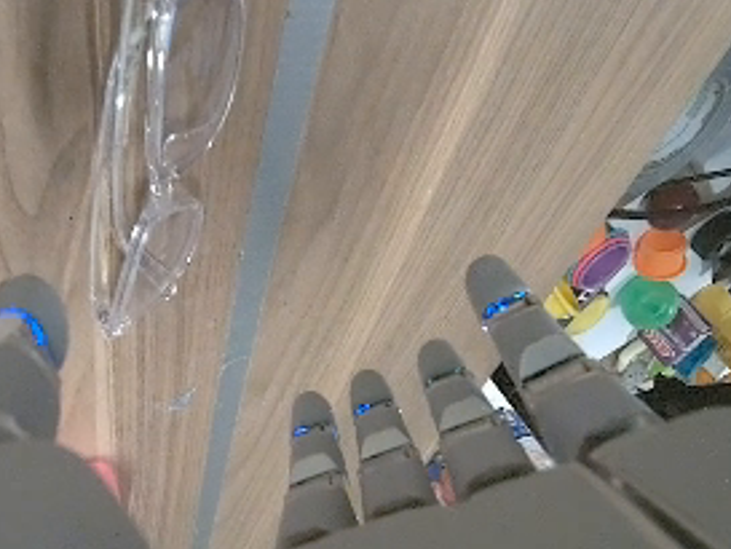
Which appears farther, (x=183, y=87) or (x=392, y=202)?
(x=392, y=202)

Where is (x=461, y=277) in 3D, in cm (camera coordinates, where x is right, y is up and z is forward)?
(5.9, -0.4, 40.4)

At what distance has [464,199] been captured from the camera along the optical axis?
0.35 metres

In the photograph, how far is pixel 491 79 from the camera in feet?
0.97

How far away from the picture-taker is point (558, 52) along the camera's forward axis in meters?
0.31

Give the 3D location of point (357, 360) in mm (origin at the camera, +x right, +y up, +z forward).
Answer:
(-8, -55, 410)

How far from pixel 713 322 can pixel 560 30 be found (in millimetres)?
965

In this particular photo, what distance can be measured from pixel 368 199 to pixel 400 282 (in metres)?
0.08

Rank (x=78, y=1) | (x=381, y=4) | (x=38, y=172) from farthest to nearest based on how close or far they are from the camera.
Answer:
(x=381, y=4), (x=38, y=172), (x=78, y=1)

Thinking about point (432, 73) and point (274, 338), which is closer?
point (432, 73)

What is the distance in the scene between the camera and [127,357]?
0.29 m

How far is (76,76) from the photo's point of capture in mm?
190

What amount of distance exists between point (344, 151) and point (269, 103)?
4.9 centimetres

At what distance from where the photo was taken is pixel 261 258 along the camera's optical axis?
0.960 feet

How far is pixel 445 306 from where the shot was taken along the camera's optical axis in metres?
0.42

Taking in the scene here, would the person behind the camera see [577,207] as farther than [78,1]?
Yes

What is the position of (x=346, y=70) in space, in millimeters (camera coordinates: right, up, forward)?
(-10, 73, 249)

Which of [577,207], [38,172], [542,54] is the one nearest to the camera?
[38,172]

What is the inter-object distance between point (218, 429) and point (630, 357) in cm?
97.6

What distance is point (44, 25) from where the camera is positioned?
17.5 centimetres

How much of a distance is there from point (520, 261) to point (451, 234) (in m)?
0.09

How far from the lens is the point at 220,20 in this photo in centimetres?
20.6

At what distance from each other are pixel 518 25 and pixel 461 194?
8.4 centimetres
